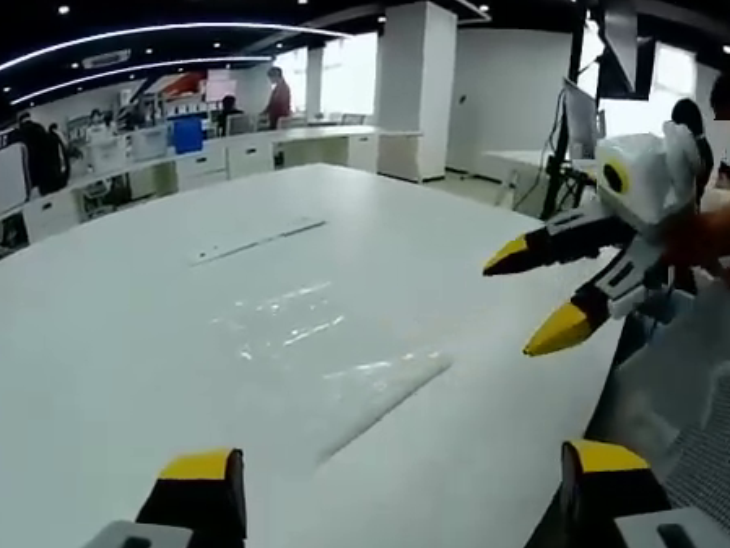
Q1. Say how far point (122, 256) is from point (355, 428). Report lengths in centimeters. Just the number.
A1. 59.7

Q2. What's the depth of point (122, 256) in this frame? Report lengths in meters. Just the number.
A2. 0.572

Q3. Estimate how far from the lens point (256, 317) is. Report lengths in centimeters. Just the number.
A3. 41.0

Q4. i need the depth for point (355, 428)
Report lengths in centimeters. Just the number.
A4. 26.8

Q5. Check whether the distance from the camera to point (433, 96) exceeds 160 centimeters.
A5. Yes

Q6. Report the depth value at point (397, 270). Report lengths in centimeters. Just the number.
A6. 52.6

